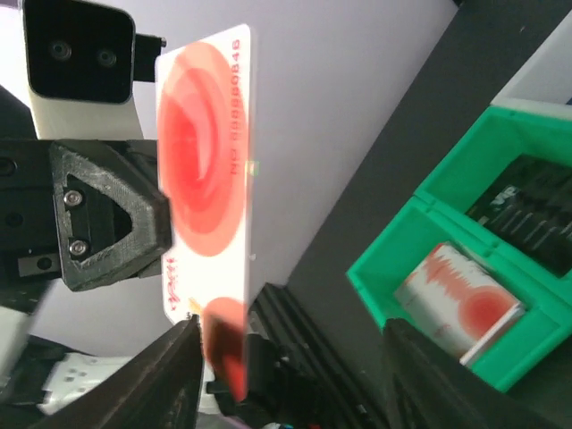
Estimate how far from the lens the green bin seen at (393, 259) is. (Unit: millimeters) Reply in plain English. The camera is separated from the green bin seen at (393, 259) by 412 mm.
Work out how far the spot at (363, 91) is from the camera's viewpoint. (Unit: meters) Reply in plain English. The spot at (363, 91) sits 0.710 m from the camera.
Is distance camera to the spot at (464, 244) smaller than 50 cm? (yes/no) yes
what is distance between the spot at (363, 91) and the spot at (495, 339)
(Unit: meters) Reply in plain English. The distance of the spot at (363, 91) from the spot at (495, 339) is about 0.558 m.
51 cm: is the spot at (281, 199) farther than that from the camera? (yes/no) yes
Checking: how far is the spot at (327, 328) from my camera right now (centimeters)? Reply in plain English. Looking through the camera, the spot at (327, 328) is about 53.2 cm away.
